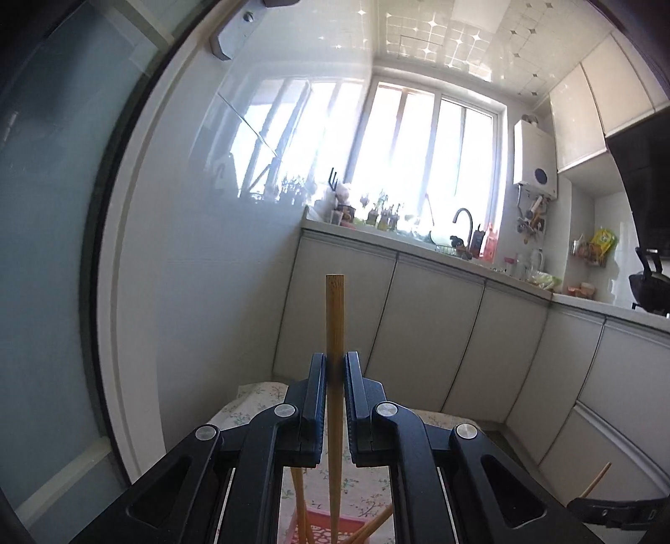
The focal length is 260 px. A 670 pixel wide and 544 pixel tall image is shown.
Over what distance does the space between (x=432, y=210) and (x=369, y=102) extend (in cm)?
97.4

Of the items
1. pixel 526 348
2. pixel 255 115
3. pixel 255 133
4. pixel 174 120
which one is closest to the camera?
pixel 174 120

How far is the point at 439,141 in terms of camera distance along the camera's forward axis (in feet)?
5.095

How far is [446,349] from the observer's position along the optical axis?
3.338 ft

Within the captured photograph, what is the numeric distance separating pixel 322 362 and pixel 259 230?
2.071 ft

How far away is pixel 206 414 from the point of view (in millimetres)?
586

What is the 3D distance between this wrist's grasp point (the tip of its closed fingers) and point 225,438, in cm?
7.2

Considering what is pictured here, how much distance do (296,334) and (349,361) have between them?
100.8 cm

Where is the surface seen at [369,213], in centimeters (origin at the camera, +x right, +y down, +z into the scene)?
(21.0, -51.0, 157.3)

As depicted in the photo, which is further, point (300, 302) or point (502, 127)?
point (502, 127)

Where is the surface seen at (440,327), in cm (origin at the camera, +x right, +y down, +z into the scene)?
(43.5, 14.1, 101.2)

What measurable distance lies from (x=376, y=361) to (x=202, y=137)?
3.246 feet

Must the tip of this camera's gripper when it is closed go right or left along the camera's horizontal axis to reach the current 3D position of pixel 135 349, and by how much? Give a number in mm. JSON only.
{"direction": "left", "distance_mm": 184}

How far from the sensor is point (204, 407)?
1.861ft

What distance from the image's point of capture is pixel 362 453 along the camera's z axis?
0.067m

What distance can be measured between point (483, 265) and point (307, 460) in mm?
1729

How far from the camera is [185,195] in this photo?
13.82 inches

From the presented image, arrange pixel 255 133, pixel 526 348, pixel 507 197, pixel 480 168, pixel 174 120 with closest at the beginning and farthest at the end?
pixel 174 120 < pixel 255 133 < pixel 526 348 < pixel 507 197 < pixel 480 168

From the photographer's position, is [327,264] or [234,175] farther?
[327,264]

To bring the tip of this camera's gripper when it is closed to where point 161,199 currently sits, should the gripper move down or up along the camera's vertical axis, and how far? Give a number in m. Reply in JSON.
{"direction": "up", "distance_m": 0.116}

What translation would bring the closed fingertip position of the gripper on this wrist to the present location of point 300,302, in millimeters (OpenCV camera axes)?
(-149, -1, 948)

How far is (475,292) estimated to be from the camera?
3.214 ft

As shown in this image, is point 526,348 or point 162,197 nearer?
point 162,197

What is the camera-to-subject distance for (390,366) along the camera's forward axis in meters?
1.054

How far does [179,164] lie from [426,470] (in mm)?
266

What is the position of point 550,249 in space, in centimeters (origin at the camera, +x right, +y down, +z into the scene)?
(143.6, -30.0, 127.8)

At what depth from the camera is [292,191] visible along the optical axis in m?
0.824
